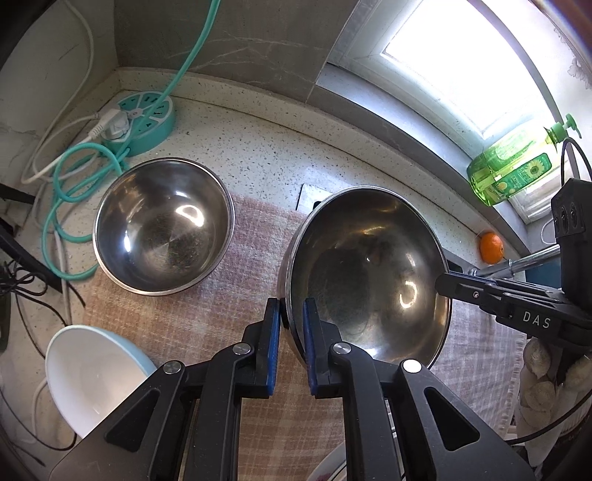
true distance the spot at pixel column 199, row 179 to the spot at pixel column 408, row 261 ... 18.7 centimetres.
the spot at pixel column 361, row 63 depth (from camera) ... 28.6 centimetres.
dist the smaller steel bowl at column 163, row 226 to the large steel bowl at column 370, row 274 ... 17.9 centimetres.
the spot at pixel column 207, row 192 / the spot at pixel column 344, row 162 distance ... 24.1 centimetres.
range the spot at pixel column 391, row 61 to the spot at pixel column 431, row 281 ... 37.3 centimetres.
the smaller steel bowl at column 163, row 226 depth from viewpoint ... 17.5 centimetres.
less depth (the spot at pixel column 199, row 179 vs the spot at pixel column 344, row 162) ... The spot at pixel column 199, row 179.
